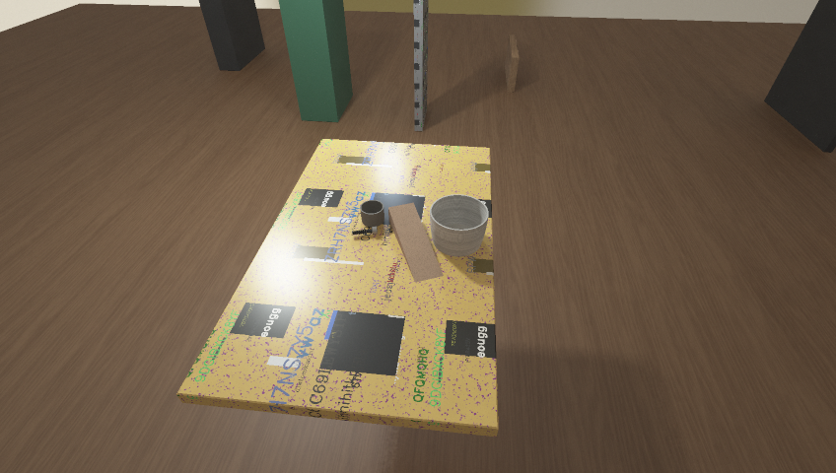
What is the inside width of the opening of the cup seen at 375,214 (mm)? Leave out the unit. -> 49
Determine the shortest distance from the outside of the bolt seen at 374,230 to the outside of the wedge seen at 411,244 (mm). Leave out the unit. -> 35
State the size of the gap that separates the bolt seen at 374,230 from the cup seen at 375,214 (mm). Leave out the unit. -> 14
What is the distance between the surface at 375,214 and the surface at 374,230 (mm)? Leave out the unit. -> 37
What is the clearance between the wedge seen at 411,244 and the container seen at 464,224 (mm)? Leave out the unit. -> 9
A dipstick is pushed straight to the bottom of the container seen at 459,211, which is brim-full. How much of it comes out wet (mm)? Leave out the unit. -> 75
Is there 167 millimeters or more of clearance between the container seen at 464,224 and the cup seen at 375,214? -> No.
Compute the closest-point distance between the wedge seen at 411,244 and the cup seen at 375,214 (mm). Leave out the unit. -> 10
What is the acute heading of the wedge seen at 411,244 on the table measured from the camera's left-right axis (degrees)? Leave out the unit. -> 72
